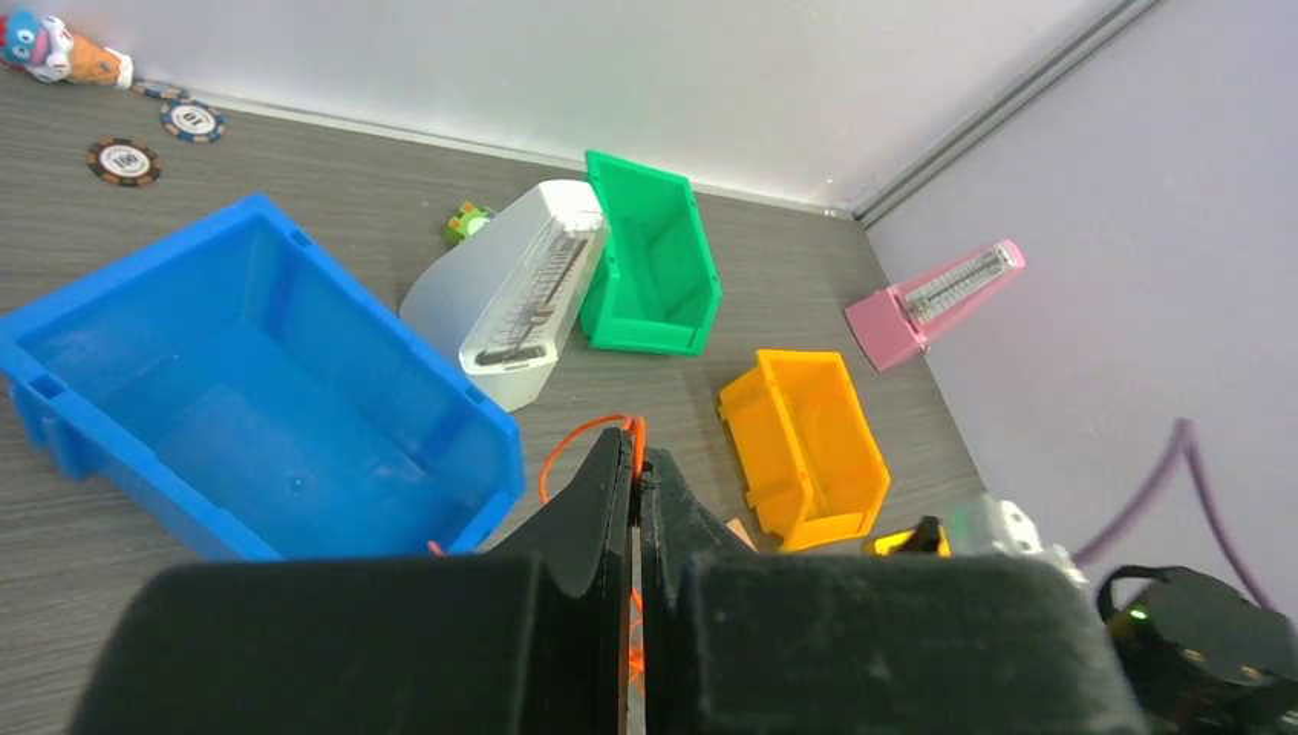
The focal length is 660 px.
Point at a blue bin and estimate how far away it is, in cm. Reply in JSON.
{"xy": [222, 378], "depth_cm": 42.7}
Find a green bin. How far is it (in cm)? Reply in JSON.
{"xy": [651, 305], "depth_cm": 67.6}
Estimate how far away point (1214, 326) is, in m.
0.715
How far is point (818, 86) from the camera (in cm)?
74.9
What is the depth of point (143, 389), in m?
0.399
